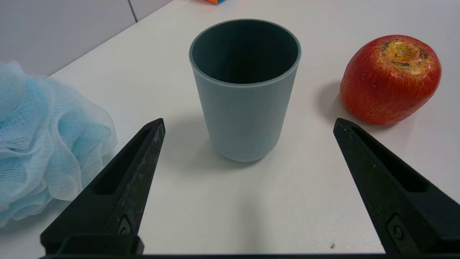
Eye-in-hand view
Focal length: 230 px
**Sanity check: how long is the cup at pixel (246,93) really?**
11 cm.

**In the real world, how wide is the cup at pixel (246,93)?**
6 cm.

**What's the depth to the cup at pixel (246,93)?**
13 cm.

